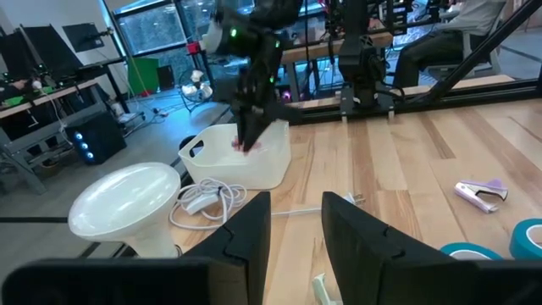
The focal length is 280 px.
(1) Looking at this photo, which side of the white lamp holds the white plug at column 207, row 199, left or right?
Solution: Right.
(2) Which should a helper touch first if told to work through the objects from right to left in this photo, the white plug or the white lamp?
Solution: The white plug.
